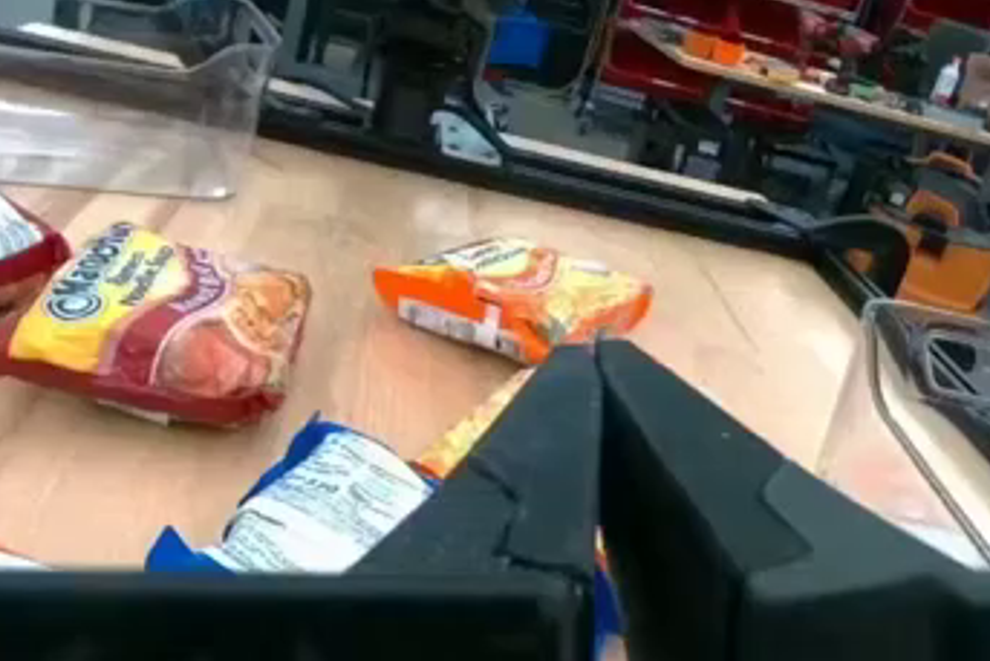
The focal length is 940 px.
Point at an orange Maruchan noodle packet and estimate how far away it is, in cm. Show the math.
Position in the image: (500, 295)
Opposite edges: (408, 266), (624, 331)
Apparent size = √((624 - 408)² + (331 - 266)²) = 226 px
Real size ≈ 12.6 cm
Distance from the camera = focal length · real size / apparent size = 940 · 12.6 / 226 = 52.4 cm
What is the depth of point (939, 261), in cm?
280.4
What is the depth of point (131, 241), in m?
0.432
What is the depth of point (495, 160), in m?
0.761
